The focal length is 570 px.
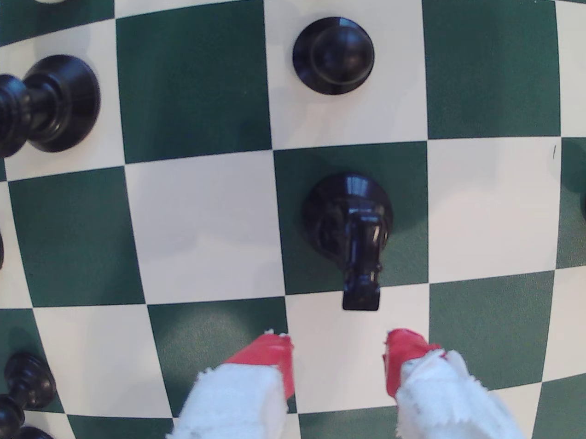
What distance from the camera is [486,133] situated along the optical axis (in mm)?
133

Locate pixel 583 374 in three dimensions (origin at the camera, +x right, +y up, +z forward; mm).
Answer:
(91, -49, 154)

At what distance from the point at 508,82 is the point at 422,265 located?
52 mm

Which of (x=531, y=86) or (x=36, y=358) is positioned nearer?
(x=531, y=86)

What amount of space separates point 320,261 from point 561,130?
72mm

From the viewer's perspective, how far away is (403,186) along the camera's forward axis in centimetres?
13.7

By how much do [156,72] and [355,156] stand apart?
0.172 ft

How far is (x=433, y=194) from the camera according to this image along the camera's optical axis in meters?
0.138

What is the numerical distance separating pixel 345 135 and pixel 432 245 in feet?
0.118

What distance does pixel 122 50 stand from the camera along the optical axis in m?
0.127

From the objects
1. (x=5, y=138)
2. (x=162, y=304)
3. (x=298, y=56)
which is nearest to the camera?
(x=5, y=138)

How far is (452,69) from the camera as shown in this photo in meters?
0.129

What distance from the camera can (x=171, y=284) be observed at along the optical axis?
144mm

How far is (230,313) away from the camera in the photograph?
14.6 cm

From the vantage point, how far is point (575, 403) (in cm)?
15.7

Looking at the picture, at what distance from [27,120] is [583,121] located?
0.134 meters

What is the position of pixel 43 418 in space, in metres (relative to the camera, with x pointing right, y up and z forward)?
(-0.083, -0.064, 0.157)

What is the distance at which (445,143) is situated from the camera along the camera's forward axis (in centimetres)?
13.4

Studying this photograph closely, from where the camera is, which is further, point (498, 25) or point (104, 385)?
point (104, 385)

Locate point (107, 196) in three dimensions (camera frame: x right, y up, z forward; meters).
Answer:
(-0.047, 0.006, 0.137)

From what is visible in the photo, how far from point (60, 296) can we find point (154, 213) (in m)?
0.039

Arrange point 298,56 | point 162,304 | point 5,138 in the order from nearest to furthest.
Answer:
point 5,138 → point 298,56 → point 162,304
